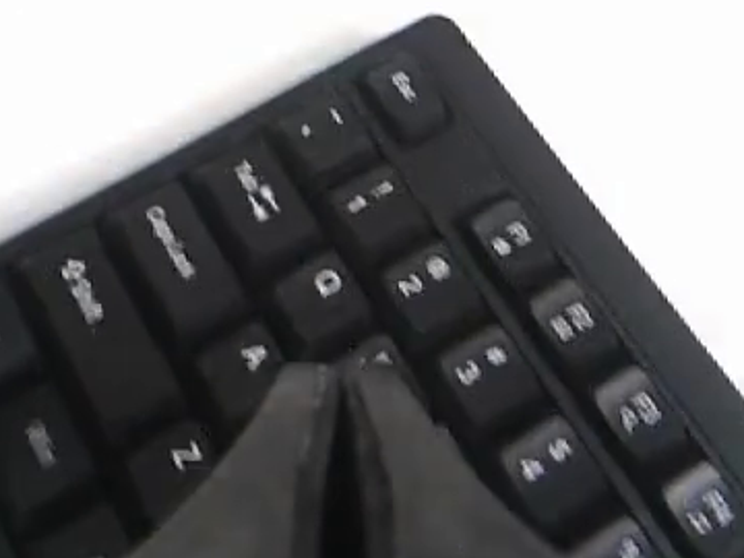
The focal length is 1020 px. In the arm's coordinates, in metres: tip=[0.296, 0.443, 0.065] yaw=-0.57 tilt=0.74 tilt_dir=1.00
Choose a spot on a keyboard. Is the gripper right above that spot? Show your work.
Keyboard: pixel (383, 215)
Where the gripper would land: (321, 538)
Offset right in the picture: about 0.010 m
Offset up in the picture: about 0.058 m
Picture right, in the arm's axes = (cos(yaw), sin(yaw)) = (cos(-0.57), sin(-0.57)) = (0.842, -0.540)
Picture up, in the arm's axes = (-sin(yaw), cos(yaw)) = (0.540, 0.842)
Move = offset right * picture right + offset up * picture up = 0.010 * (0.842, -0.540) + 0.058 * (0.540, 0.842) = (0.040, 0.043) m
Goal = tip + move = (0.296, 0.443) + (0.040, 0.043) = (0.336, 0.486) m
Distance to move = sqrt(0.040^2 + 0.043^2) = 0.059 m
Lined up (within 0.02 m)? 0.059 >= 0.02, so no
